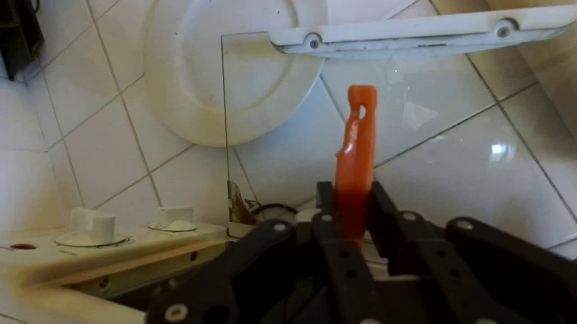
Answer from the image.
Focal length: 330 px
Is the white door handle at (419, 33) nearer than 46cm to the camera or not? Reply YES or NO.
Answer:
YES
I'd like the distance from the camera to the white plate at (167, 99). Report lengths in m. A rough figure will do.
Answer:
Approx. 0.36m
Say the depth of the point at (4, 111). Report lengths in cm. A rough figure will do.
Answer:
Approx. 43cm
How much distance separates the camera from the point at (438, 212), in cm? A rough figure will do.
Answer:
Approx. 27cm
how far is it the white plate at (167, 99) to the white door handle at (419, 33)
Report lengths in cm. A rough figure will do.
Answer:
Approx. 26cm
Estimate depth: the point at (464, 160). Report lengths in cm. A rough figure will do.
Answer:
Approx. 26cm
